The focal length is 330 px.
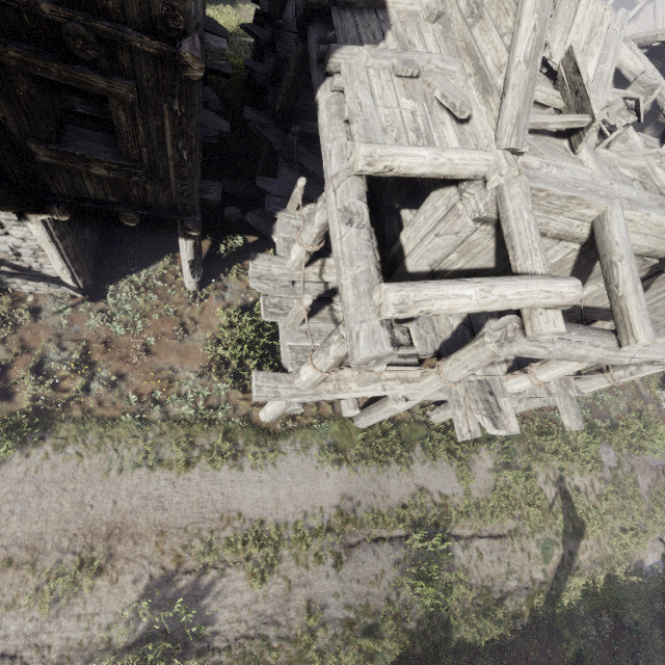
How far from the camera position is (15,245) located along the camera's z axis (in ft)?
19.1

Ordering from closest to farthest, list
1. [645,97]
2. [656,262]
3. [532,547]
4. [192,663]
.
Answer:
1. [192,663]
2. [656,262]
3. [532,547]
4. [645,97]

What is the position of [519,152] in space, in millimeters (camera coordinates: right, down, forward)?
(2798, -2705, 4988)

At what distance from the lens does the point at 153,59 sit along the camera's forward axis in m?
3.76

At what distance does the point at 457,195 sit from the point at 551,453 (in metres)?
9.01

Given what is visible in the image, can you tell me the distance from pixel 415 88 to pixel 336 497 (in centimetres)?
816

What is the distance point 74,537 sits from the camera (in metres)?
5.88

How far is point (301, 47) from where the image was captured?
22.4 ft

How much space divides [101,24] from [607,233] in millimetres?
7445

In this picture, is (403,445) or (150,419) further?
(403,445)

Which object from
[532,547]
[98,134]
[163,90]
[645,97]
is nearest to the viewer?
[163,90]

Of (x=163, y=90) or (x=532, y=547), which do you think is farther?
(x=532, y=547)

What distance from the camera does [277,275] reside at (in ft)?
21.3

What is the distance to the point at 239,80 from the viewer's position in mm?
13680

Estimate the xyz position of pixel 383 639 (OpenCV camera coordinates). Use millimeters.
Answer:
(1065, 6359, 6887)

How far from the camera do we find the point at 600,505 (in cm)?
1034

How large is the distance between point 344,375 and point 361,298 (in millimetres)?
2276

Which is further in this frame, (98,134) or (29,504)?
(29,504)

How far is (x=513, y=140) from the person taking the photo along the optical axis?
15.9 feet

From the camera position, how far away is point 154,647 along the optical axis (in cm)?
556

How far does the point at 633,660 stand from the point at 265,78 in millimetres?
18535

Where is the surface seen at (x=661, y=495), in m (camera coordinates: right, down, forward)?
(11.39, 5.63, 11.52)

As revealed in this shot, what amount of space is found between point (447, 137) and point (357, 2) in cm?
359
